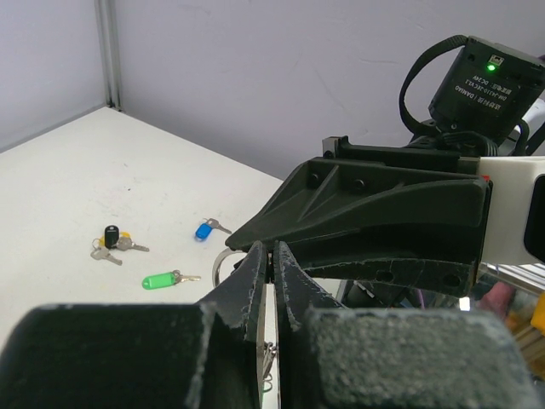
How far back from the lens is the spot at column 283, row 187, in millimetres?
The depth is 199 millimetres.
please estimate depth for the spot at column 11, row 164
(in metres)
Roughly 0.640 metres from the viewpoint.
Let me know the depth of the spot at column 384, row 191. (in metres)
Its depth is about 0.168 metres.
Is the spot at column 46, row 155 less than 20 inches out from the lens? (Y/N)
N
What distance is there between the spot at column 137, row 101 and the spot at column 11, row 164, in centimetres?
I get 35.1 centimetres.
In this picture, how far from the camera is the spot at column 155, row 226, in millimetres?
It's 601 millimetres away.
